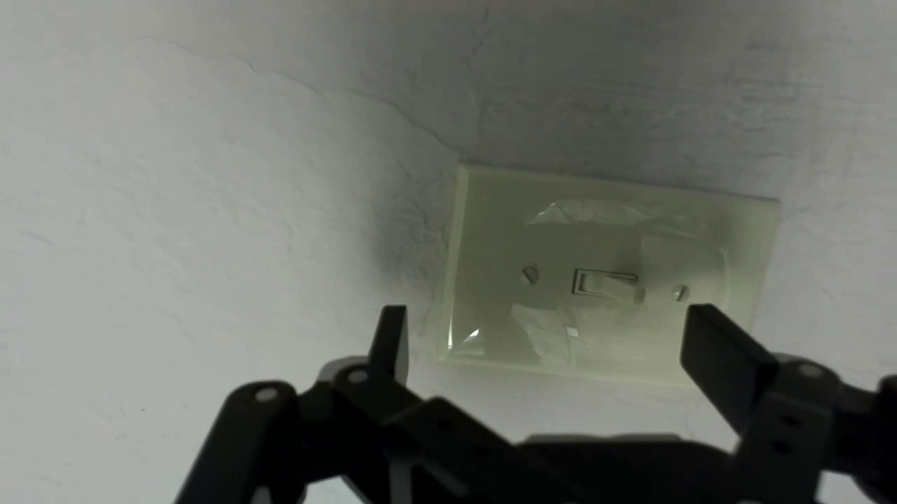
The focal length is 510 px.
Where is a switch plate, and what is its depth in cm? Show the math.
Position in the image: (546, 228)
Opposite edges: (448, 262), (758, 297)
Size in the image = √((758 − 448)² + (297 − 262)²) = 312 px
True size ≈ 12.4 cm
Depth = focal length × true size ÷ size in the image = 510 × 12.4 ÷ 312 = 20.3 cm
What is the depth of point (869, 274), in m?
0.204
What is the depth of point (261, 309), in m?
0.205
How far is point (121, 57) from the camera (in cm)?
18.6
